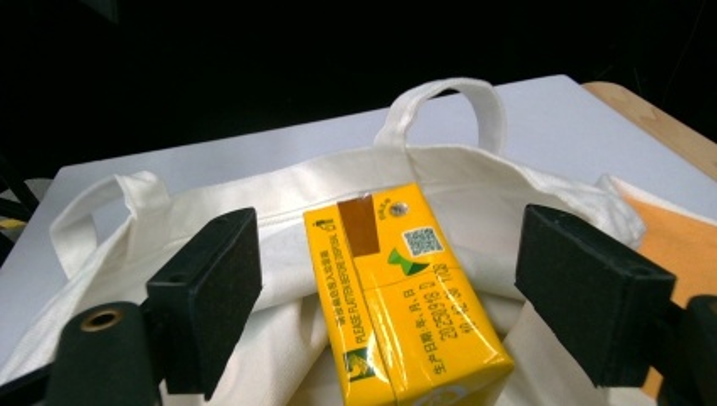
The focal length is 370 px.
1. Estimate the camera's range to the point at (x=621, y=131). I need it in centimeters. Round it. Number only.
31
2. Estimate the camera's range to the point at (x=585, y=124). I need it in centimeters. Round it. Number only.
32
3. Estimate the camera's range to the point at (x=151, y=195). I need it in centimeters. Round it. Number only.
18
4. Estimate the camera's range to the point at (x=146, y=239). I need it in centimeters. Round it. Number only.
18
5. Estimate the camera's range to the point at (x=41, y=291). I need it in centimeters. Round it. Number only.
24
6. Estimate the camera's range to the point at (x=653, y=354). I need it in centimeters. Round it. Number only.
6
7. Please estimate how far the point at (x=621, y=173) lies from the point at (x=151, y=195). I need it in centimeters. Round it. Number only.
31
8. distance camera the point at (x=621, y=173)
I need it in centimeters. Round it. Number only.
27
